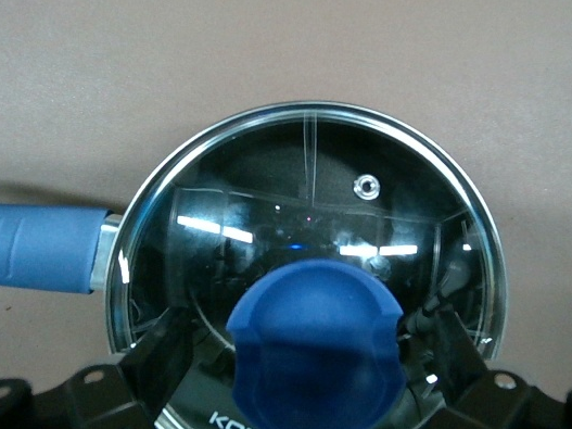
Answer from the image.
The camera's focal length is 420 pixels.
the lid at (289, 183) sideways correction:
left by 12 mm
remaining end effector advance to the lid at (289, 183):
27 mm
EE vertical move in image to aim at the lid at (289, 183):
up
